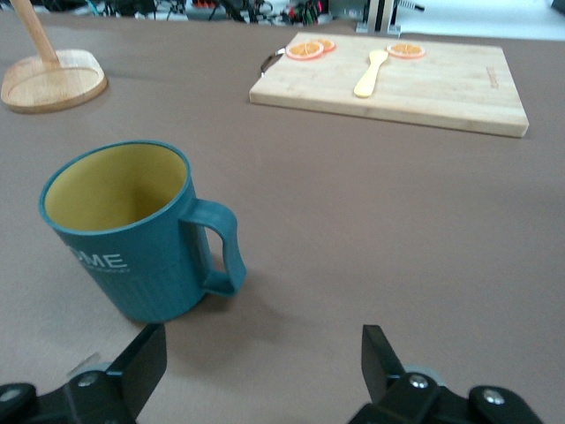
Query: When adding a border on one side to centre the dark teal cup, which side is left without a border, right or left? Format: JSON
Result: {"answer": "right"}
Query: Panning which way, right or left, would carry the dark teal cup out of view before it ever reaches the centre? Format: JSON
Result: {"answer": "right"}
